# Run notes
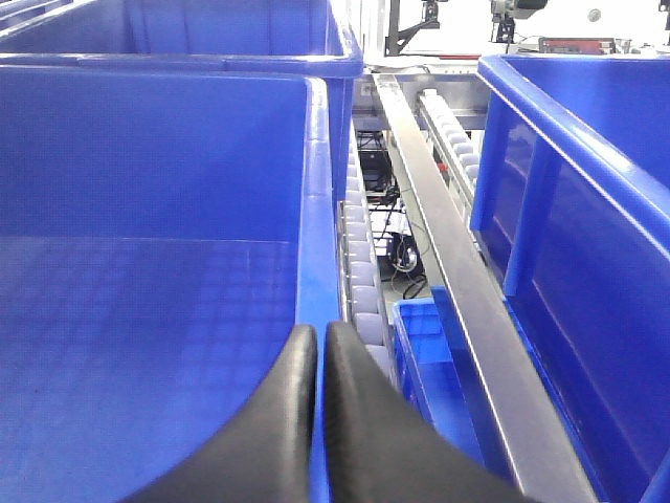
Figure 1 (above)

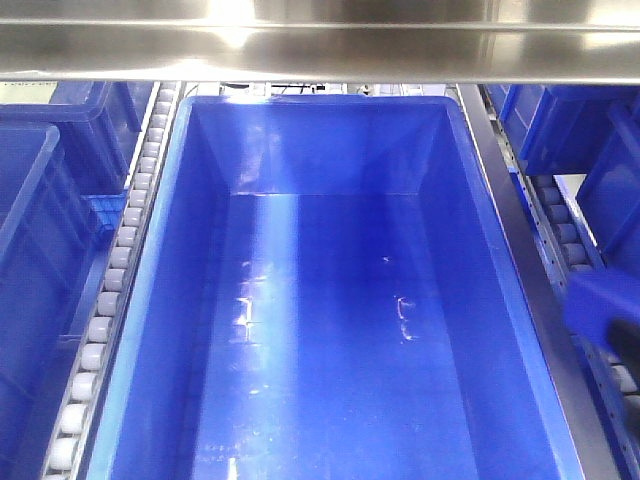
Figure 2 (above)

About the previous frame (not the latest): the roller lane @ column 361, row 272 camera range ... 0.482 metres
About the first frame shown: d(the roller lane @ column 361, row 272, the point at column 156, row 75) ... 0.243 metres
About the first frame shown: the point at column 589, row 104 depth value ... 0.465 metres
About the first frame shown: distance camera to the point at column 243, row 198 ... 0.462 metres
